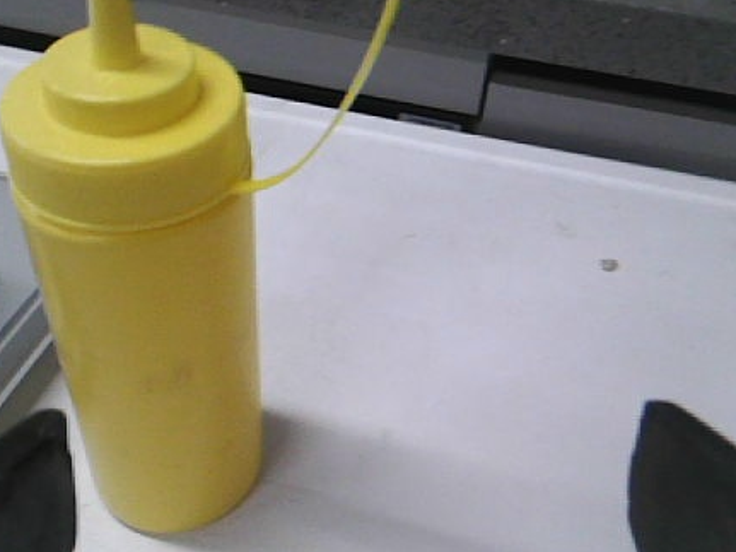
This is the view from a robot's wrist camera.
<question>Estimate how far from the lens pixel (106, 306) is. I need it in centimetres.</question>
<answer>About 21.1 cm.</answer>
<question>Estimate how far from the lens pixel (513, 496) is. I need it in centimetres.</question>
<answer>About 32.0 cm.</answer>
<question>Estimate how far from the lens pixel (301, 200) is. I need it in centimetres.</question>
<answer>About 43.8 cm.</answer>
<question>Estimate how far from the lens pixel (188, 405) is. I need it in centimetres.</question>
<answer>About 24.3 cm.</answer>
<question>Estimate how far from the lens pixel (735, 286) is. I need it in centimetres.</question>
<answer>About 40.7 cm.</answer>
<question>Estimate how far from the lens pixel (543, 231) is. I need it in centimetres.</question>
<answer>About 43.0 cm.</answer>
